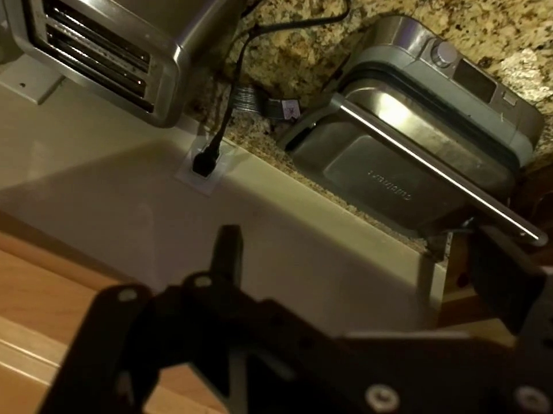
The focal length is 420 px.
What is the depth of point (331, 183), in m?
0.682
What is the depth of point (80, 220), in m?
0.612
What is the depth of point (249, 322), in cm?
9.1
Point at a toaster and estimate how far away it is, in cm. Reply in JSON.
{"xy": [438, 141], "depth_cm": 55.8}
